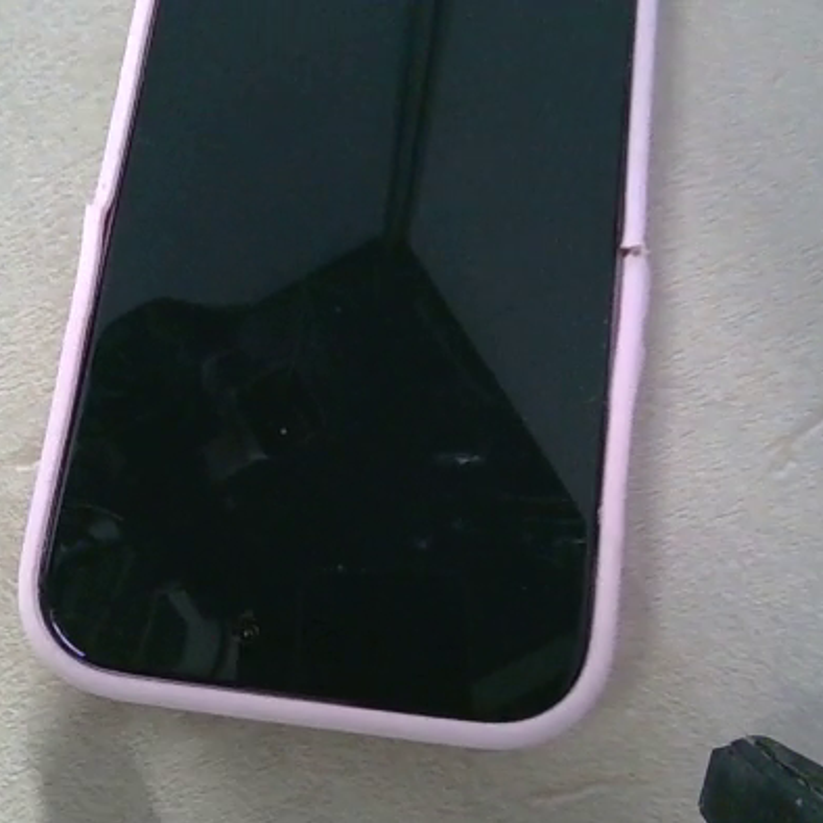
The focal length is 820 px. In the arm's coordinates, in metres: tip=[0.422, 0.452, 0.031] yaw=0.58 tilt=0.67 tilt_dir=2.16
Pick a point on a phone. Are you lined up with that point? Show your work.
Phone: at (331, 500)
Going straight down, the gripper lands at: (334, 769)
Gap right in the image: about -0.001 m
Gap up in the image: about 0.034 m
Image right, in the arm's axes = (cos(yaw), sin(yaw)) = (cos(0.58), sin(0.58)) = (0.836, 0.548)
Image up, in the arm's axes = (-sin(yaw), cos(yaw)) = (-0.548, 0.836)
Move = gap right * image right + gap up * image up = -0.001 * (0.836, 0.548) + 0.034 * (-0.548, 0.836) = (-0.019, 0.028) m
Target = tip + move = (0.422, 0.452) + (-0.019, 0.028) = (0.403, 0.480) m
Length of the move = sqrt((-0.019)^2 + 0.028^2) = 0.034 m
Lined up (within 0.02 m)? 0.034 >= 0.02, so no
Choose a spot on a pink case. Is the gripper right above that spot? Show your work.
Pink case: at (126, 688)
Going straight down, the gripper lands at: (334, 769)
Gap right in the image: about -0.025 m
Gap up in the image: about 0.011 m
Image right, in the arm's axes = (cos(yaw), sin(yaw)) = (cos(0.58), sin(0.58)) = (0.836, 0.548)
Image up, in the arm's axes = (-sin(yaw), cos(yaw)) = (-0.548, 0.836)
Move = gap right * image right + gap up * image up = -0.025 * (0.836, 0.548) + 0.011 * (-0.548, 0.836) = (-0.027, -0.005) m
Target = tip + move = (0.422, 0.452) + (-0.027, -0.005) = (0.395, 0.447) m
Length of the move = sqrt((-0.027)^2 + (-0.005)^2) = 0.027 m
Lined up (within 0.02 m)? 0.027 >= 0.02, so no
